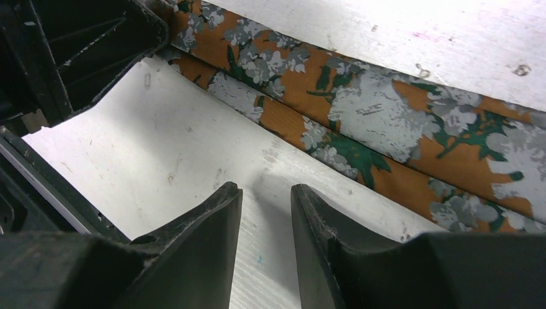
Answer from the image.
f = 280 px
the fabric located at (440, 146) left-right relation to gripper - right
